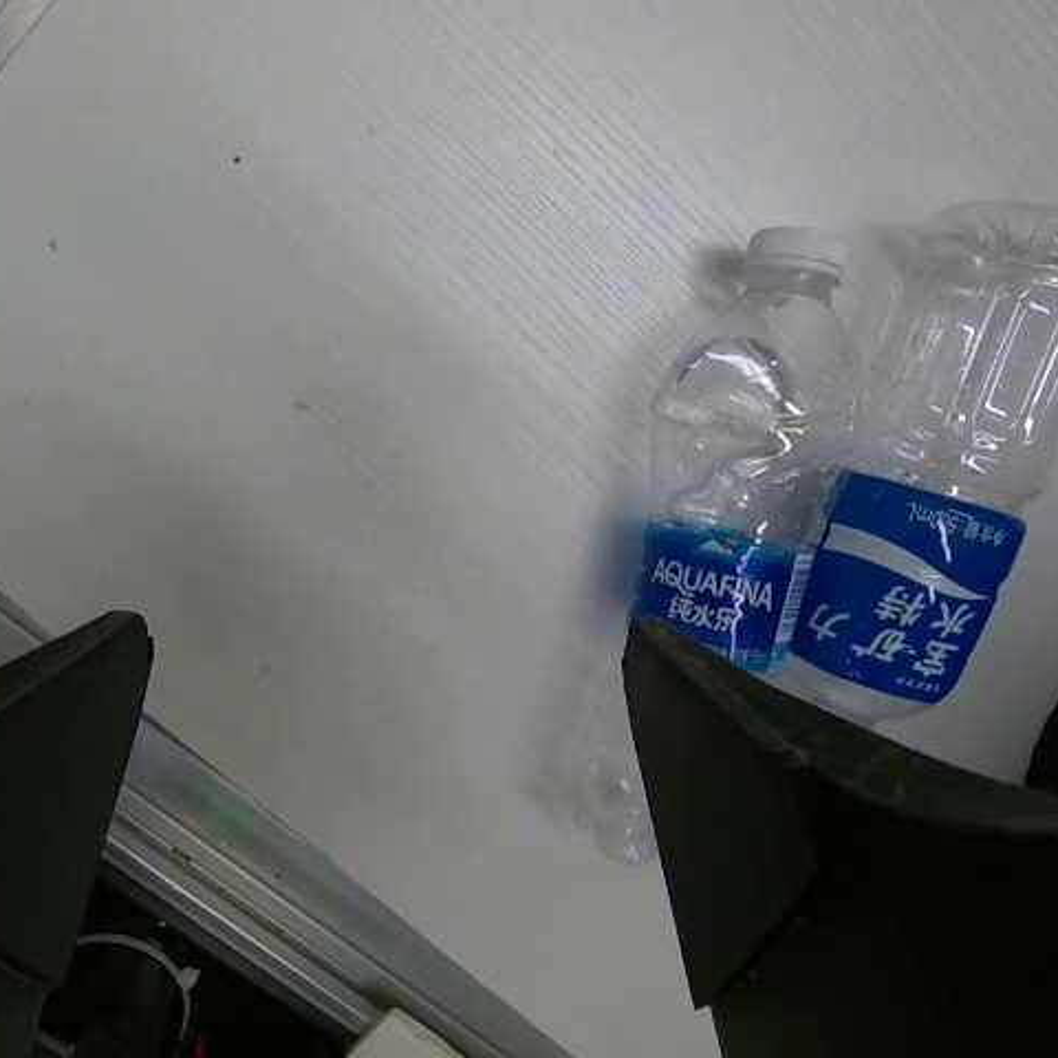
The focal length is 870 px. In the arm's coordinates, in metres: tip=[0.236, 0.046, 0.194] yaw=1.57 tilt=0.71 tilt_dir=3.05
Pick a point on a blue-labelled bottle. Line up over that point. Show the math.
Blue-labelled bottle: at (1015, 287)
Going straight down, the gripper lands at: (366, 496)
Error right in the picture ≈ 0.224 m
Error up in the picture ≈ 0.076 m
Picture right, in the arm's axes = (cos(yaw), sin(yaw)) = (cos(1.57), sin(1.57)) = (0.001, 1.000)
Picture up, in the arm's axes = (-sin(yaw), cos(yaw)) = (-1.000, 0.001)
Move = error right × picture right + error up × picture up = 0.224 × (0.001, 1.000) + 0.076 × (-1.000, 0.001) = (-0.076, 0.224) m
Target = tip + move = (0.236, 0.046) + (-0.076, 0.224) = (0.160, 0.270) m
Distance to move = √((-0.076)² + 0.224²) = 0.237 m
Lined up already (within 0.02 m)? 0.237 ≥ 0.02, so no
